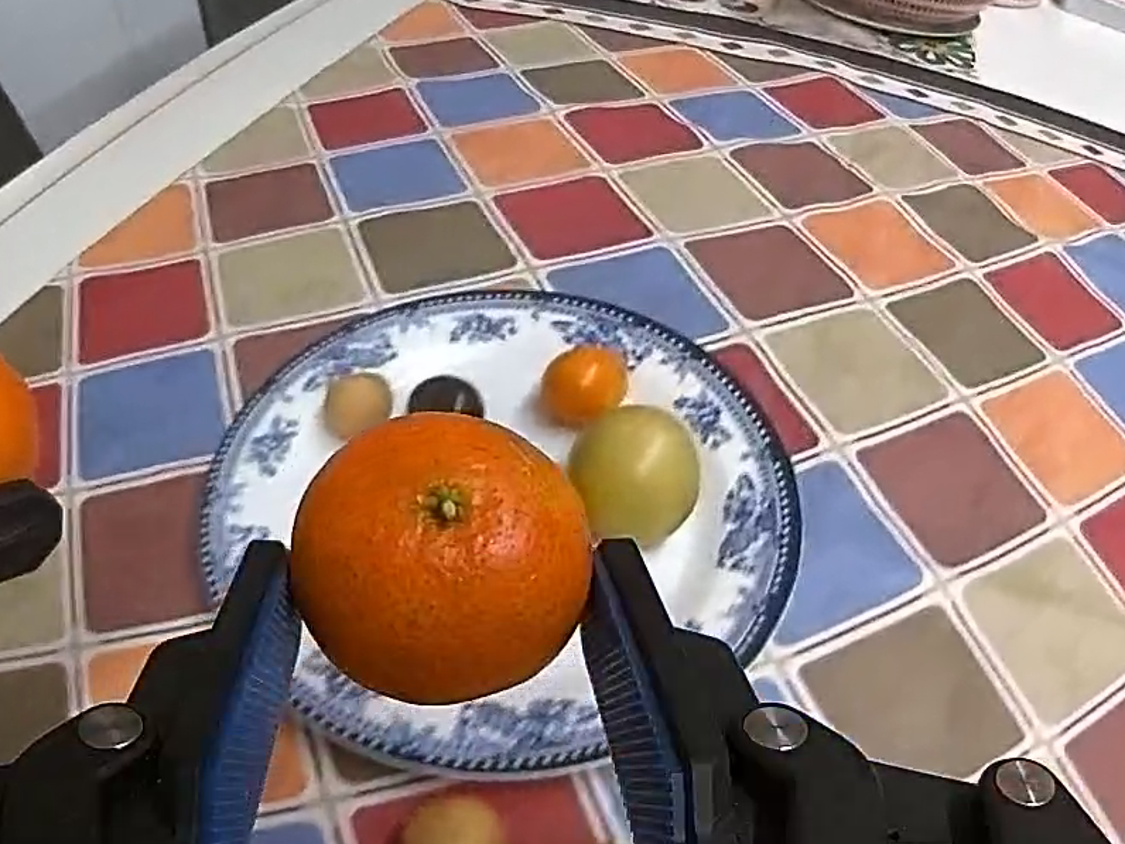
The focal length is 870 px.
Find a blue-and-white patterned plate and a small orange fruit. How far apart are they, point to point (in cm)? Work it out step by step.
Blue-and-white patterned plate: pixel (761, 487), depth ~ 30.2 cm
Small orange fruit: pixel (585, 385), depth ~ 33.0 cm
Offset across the image ~ 7.2 cm
Depth offset = 33.0 - 30.2 = 2.8 cm
Straight-line distance = sqrt(offset across the image**2 + depth offset**2) = sqrt(7.2**2 + 2.8**2) = 7.7 cm
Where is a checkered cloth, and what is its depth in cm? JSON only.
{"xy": [920, 345], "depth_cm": 36.9}
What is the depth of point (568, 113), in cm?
54.3
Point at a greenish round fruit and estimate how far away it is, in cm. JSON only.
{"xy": [636, 472], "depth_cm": 28.0}
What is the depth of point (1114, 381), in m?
0.341
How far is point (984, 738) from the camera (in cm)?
22.7
